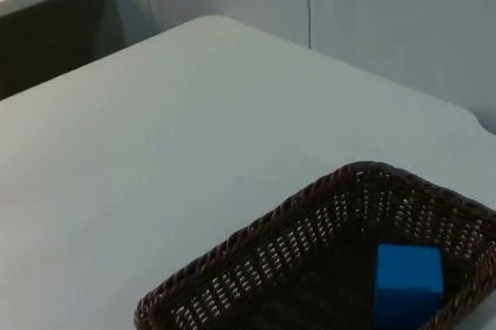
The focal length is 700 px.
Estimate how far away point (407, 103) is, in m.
0.886
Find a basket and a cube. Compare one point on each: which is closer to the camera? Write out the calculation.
Basket: at (275, 251), depth ≈ 62.3 cm
Cube: at (408, 284), depth ≈ 54.6 cm
Depths: 54.6 < 62.3
Answer: cube
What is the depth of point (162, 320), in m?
0.550
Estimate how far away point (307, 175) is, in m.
0.779
